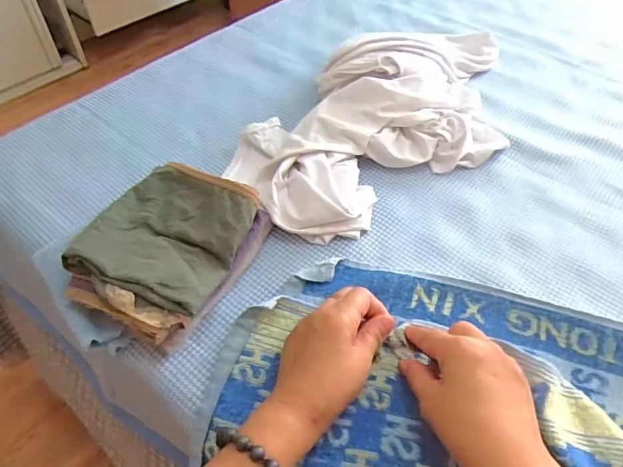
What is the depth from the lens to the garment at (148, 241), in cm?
43.3
